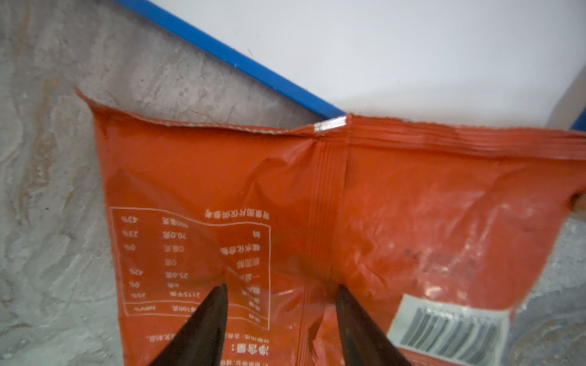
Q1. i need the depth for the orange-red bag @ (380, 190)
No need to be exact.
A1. 3 in

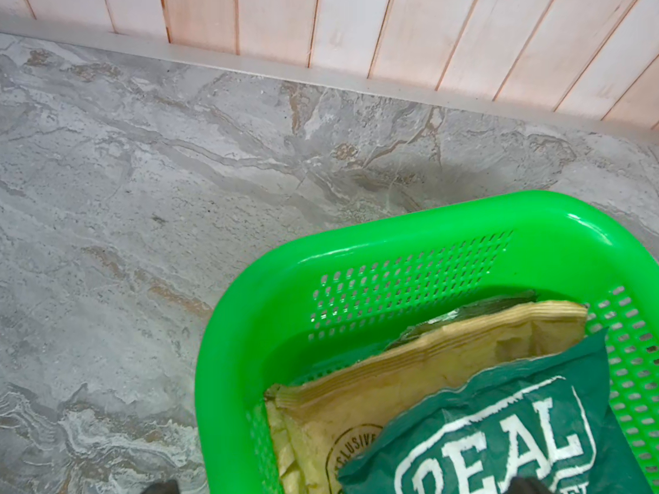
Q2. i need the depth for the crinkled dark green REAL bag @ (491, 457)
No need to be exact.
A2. 8 in

